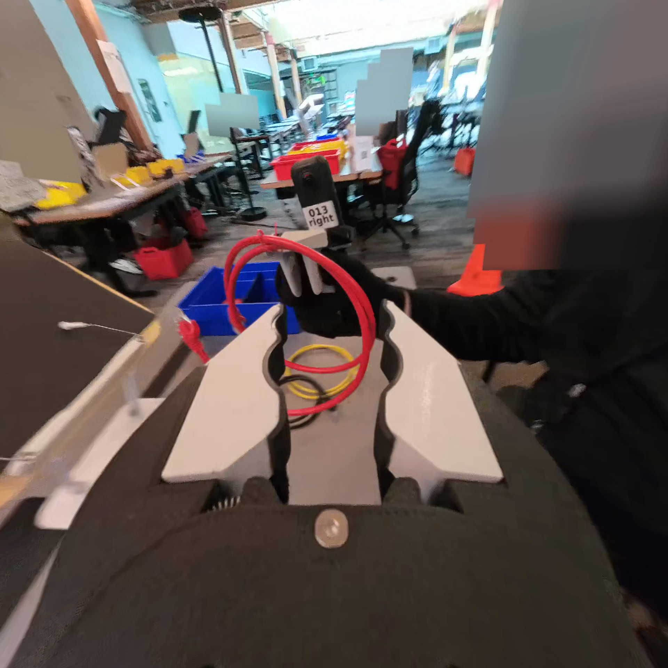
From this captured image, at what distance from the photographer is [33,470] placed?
0.30m

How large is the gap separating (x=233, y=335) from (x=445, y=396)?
2.285 feet

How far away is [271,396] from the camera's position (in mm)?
80

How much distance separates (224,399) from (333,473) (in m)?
0.40

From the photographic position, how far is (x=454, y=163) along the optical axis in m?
4.67

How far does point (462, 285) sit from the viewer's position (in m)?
1.83

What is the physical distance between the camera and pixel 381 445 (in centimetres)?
7.2

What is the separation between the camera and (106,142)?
2091 mm

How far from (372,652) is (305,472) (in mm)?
431

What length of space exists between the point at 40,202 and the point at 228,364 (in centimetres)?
293.2

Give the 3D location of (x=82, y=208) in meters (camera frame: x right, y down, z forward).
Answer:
(-1.815, -0.904, 2.021)

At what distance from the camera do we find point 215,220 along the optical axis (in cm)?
401.8

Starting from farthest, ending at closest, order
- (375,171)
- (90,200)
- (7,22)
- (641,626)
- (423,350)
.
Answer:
(7,22)
(90,200)
(375,171)
(641,626)
(423,350)

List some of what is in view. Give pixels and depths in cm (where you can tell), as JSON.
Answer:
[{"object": "coiled red cord", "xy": [365, 311]}, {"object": "bench", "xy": [318, 455], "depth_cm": 45.0}]

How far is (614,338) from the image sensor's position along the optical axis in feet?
0.98

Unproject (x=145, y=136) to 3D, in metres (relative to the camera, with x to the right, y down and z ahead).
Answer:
(-2.473, -2.588, 3.679)

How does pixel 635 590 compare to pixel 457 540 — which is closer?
pixel 457 540

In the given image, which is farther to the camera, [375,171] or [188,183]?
[188,183]
